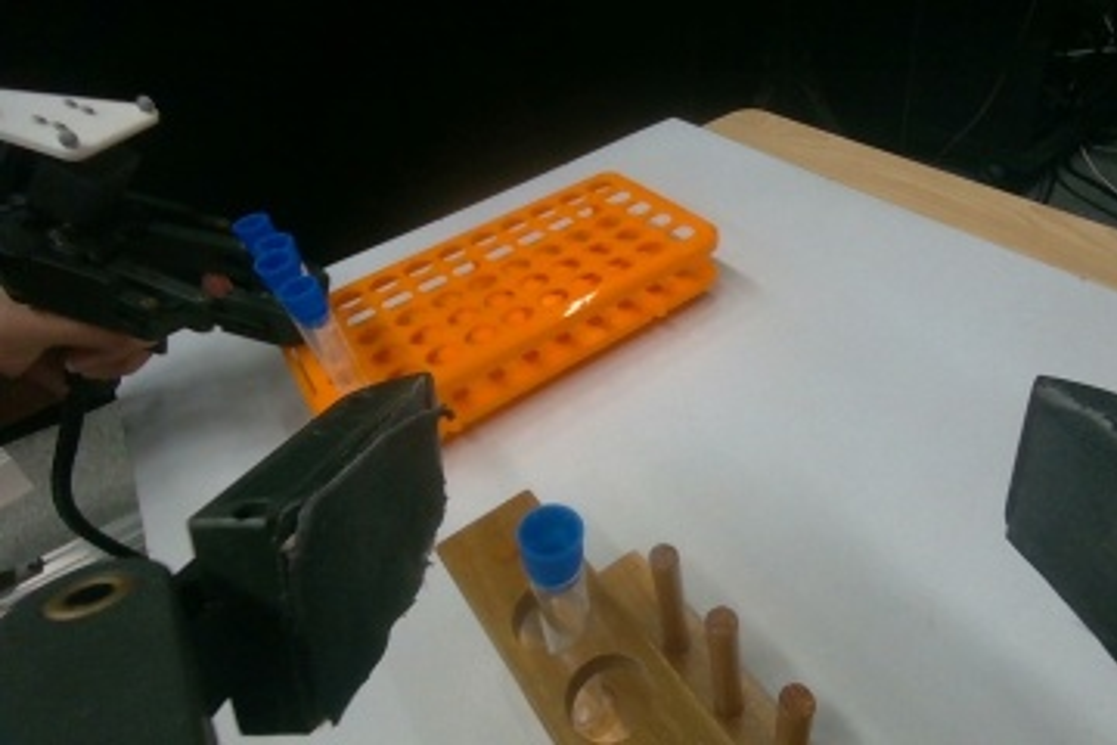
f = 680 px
| the blue cap @ (550, 535) depth value | 16.4 cm |
| the blue cap @ (550, 535)_width | 1.5 cm |
| depth to the wooden stand @ (637, 687) | 17.8 cm |
